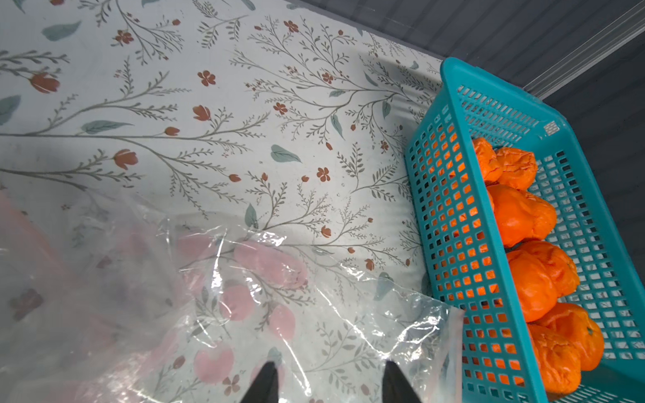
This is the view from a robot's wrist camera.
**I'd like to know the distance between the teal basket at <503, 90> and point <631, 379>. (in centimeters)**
34.2

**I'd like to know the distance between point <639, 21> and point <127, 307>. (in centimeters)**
93.1

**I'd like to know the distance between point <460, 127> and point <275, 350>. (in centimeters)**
24.9

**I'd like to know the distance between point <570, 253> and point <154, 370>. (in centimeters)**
48.8

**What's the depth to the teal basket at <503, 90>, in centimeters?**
33.5

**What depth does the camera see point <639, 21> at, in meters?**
0.556

